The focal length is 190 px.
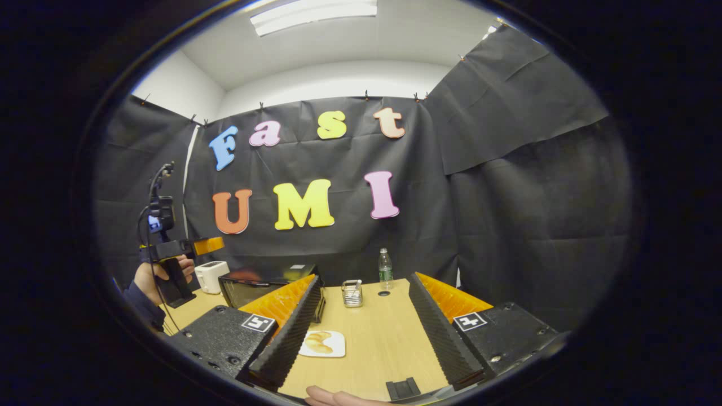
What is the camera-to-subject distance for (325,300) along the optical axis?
0.658m

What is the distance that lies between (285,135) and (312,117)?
246mm

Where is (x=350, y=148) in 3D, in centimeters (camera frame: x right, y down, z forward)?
(-7.7, -41.9, 108.4)

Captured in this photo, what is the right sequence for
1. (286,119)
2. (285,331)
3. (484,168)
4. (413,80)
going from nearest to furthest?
(285,331) → (484,168) → (286,119) → (413,80)

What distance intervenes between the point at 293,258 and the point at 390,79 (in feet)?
5.957

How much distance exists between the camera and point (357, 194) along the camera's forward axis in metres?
1.024

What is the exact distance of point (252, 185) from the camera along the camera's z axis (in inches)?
38.14

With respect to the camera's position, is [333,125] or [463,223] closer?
[463,223]

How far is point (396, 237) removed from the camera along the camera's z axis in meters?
0.990

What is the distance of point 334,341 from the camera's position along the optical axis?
0.354 m

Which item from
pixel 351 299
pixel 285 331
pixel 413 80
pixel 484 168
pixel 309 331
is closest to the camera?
pixel 285 331

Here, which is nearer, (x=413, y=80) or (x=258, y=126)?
(x=258, y=126)

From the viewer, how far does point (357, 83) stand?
122.6cm

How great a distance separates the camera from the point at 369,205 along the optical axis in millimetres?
1012

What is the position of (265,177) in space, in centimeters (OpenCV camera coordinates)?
(-58.9, -20.5, 98.7)

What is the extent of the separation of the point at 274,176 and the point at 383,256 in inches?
31.85

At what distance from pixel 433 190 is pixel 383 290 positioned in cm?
69.1

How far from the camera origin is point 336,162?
106.5 centimetres

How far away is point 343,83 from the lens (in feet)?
3.987

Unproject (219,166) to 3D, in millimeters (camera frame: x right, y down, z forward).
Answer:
(-1007, -323, 958)

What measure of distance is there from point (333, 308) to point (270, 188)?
0.812 metres

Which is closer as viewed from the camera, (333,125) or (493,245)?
(493,245)

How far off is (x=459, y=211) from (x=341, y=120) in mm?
1000
